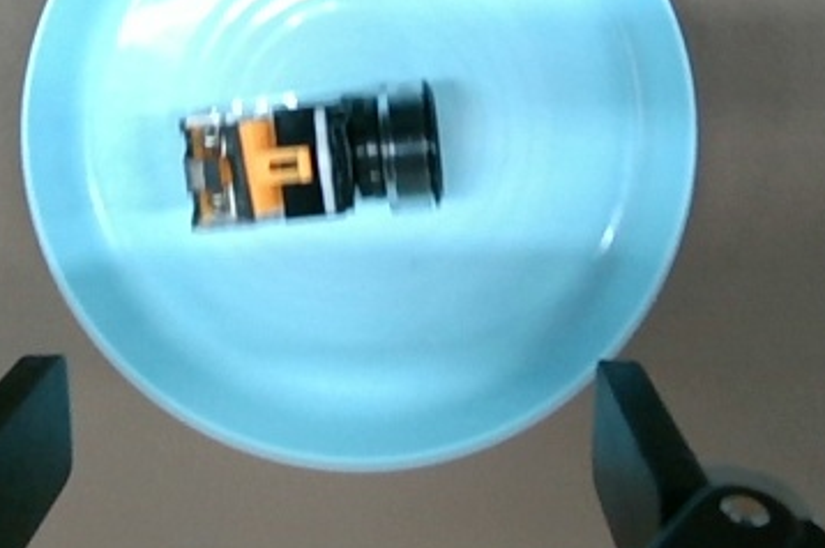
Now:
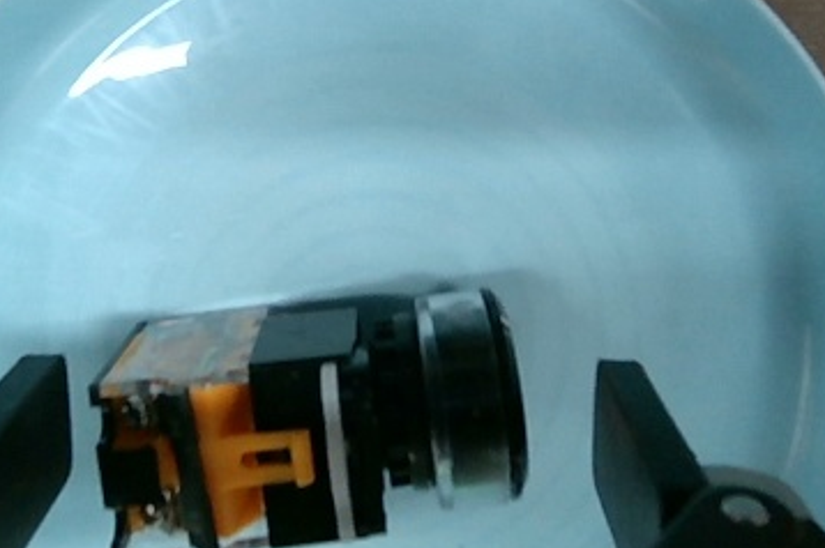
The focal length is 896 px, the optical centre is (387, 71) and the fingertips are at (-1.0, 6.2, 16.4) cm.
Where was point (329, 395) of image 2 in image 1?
[320, 126]
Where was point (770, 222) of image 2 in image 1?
[611, 40]
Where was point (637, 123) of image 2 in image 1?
out of view
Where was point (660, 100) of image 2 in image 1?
out of view
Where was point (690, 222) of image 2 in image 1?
[558, 40]
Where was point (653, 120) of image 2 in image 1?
out of view
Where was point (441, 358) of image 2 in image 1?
[390, 118]
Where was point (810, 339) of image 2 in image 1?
[636, 116]
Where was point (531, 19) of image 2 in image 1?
out of view
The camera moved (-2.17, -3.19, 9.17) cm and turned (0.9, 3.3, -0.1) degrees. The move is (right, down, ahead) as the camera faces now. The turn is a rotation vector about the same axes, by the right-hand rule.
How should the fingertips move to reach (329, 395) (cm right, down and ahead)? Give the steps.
Same point in image 1: (320, 126)
Lens distortion: small
With the camera's turn undone = (320, 126) rotated by (-0.9, -3.3, 0.1) degrees = (268, 140)
Disparity in y = 140 − 395 = -255 px
Pixels from centre = 140 − 71 = 69 px
Depth = (focal length × move down − pixels from centre × move ahead) ÷ disparity = (896 × (-3.19) − 69 × 9.17) ÷ (-255) = (-2858.24 − 632.73) ÷ (-255) = -3490.97 ÷ (-255) = 13.7 cm
Right of the camera = (x − centre x) × depth ÷ focal length = (329 − 387) × 13.7 ÷ 896 = -0.9 cm
Down from the camera = (y − centre y) × depth ÷ focal length = (395 − 71) × 13.7 ÷ 896 = 5.0 cm
Offset = (right, down, depth) − fingertips = (-0.9, 5.0, 13.7) − (-1.0, 6.2, 16.4) = (0.1, -1.2, -2.7) cm
Would the fingertips close on that exact spot? maybe
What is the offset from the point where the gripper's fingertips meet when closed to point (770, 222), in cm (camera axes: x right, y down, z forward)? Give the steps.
Same point in image 1: (611, 40)
Lens distortion: small
With the camera's turn undone = (611, 40) rotated by (-0.9, -3.3, 0.1) degrees = (557, 55)
Disparity in x = 557 − 770 = -213 px
Pixels from centre = 557 − 387 = 170 px
Depth = (focal length × move right − pixels from centre × move ahead) ÷ disparity = (896 × (-2.17) − 170 × 9.17) ÷ (-213) = (-1944.32 − 1558.9) ÷ (-213) = -3503.22 ÷ (-213) = 16.4 cm
Right of the camera = (x − centre x) × depth ÷ focal length = (770 − 387) × 16.4 ÷ 896 = 7.0 cm
Down from the camera = (y − centre y) × depth ÷ focal length = (222 − 71) × 16.4 ÷ 896 = 2.8 cm
Offset = (right, down, depth) − fingertips = (7.0, 2.8, 16.4) − (-1.0, 6.2, 16.4) = (8.0, -3.4, 0.0) cm
Would the fingertips close on that exact spot? no
